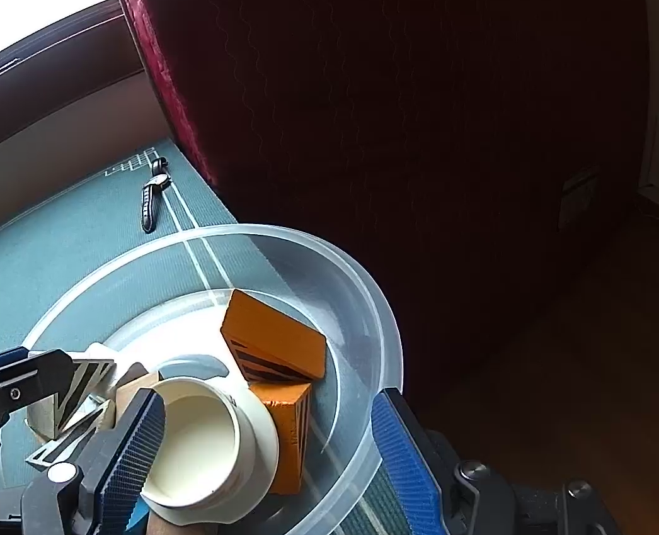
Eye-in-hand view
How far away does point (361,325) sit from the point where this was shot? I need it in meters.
Approximately 0.182 meters

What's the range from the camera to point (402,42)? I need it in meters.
Approximately 0.453 meters

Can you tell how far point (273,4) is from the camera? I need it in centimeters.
Approximately 35.7 centimeters

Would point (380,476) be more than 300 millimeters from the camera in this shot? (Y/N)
N

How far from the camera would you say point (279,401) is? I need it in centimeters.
Approximately 15.2 centimeters

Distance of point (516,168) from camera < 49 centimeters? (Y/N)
N

